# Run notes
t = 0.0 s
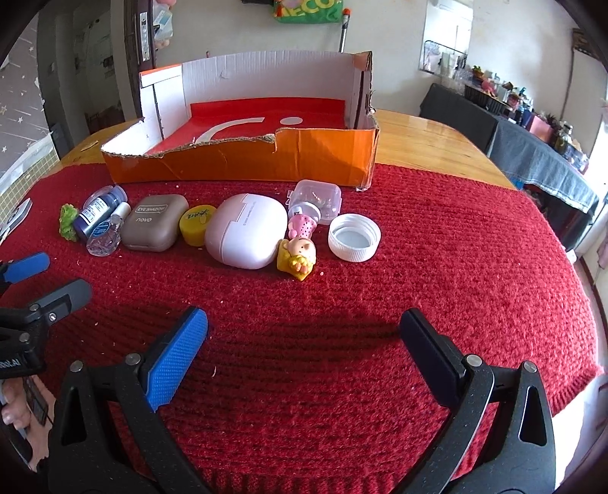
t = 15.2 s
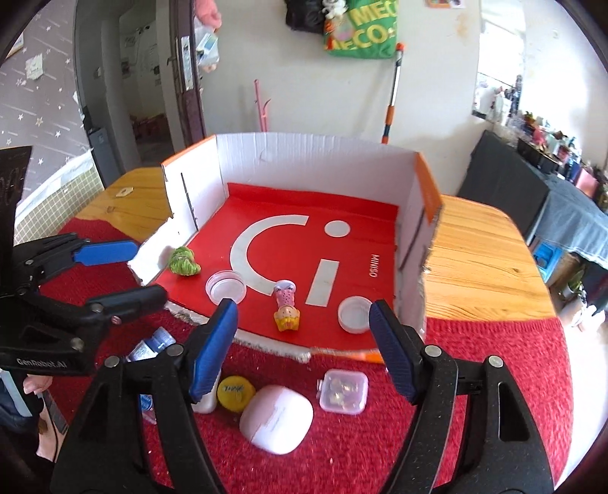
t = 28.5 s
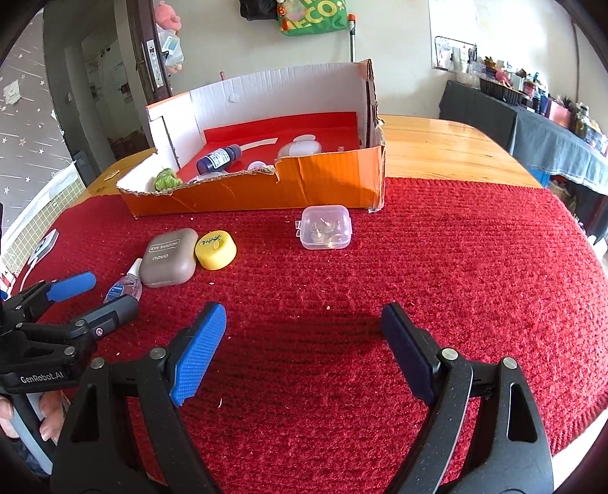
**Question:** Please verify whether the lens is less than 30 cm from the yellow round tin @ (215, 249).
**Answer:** yes

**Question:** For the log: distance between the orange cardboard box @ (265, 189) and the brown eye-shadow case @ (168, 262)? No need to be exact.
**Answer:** approx. 9 cm

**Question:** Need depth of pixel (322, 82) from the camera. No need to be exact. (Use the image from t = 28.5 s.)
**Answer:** approx. 27 cm

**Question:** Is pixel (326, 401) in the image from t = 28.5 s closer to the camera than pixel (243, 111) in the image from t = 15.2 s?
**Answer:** yes

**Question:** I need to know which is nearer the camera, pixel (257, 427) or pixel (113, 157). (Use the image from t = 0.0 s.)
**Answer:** pixel (257, 427)

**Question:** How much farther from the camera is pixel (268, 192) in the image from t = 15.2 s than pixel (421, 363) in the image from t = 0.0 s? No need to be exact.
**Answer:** 24 cm

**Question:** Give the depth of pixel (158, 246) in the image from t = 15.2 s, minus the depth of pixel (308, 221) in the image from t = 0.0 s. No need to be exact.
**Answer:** 10 cm

